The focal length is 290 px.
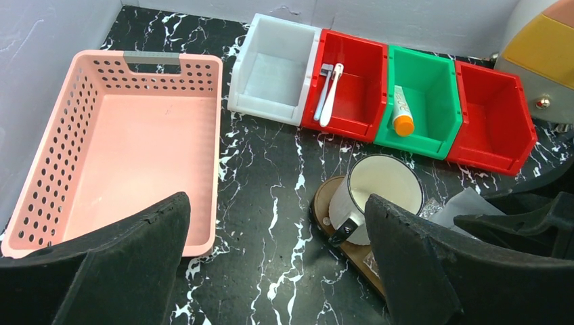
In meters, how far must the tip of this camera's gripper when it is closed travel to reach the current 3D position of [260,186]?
0.293

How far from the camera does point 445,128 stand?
0.468 m

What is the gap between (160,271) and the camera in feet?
0.368

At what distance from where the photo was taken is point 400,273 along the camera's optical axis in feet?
0.345

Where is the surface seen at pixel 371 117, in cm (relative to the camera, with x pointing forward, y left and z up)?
(47.3, -14.6, 7.7)

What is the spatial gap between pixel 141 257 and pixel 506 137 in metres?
0.599

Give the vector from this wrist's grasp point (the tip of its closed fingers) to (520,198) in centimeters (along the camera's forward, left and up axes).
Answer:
(7.6, -18.9, -0.8)

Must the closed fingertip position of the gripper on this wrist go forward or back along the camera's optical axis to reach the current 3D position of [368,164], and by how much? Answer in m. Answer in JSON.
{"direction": "forward", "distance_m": 0.190}

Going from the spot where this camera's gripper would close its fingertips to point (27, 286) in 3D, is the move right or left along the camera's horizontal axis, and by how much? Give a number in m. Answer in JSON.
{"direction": "left", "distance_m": 0.045}

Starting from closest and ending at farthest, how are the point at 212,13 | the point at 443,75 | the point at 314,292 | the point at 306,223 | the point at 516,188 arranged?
the point at 516,188 < the point at 314,292 < the point at 306,223 < the point at 443,75 < the point at 212,13

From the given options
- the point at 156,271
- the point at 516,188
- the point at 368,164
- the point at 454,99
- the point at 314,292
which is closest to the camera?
the point at 156,271

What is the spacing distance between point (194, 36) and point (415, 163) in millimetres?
479

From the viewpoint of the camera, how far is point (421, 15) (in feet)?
1.950

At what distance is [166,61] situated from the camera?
43.5 cm

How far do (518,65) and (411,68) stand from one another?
0.579 feet

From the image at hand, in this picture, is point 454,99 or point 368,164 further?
point 454,99

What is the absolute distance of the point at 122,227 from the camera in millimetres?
95

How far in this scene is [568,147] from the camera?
0.553 meters

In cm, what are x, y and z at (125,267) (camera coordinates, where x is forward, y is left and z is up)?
(8.7, 4.7, -3.1)

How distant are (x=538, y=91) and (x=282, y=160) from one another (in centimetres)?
47.4

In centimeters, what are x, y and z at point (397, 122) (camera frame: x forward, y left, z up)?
(44.4, -17.6, 6.6)

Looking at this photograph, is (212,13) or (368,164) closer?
(368,164)

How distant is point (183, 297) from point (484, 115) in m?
0.611

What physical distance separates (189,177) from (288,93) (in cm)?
23.0

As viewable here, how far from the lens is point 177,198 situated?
0.132 metres

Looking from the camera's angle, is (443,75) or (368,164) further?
(443,75)

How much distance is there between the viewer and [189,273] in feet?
1.219
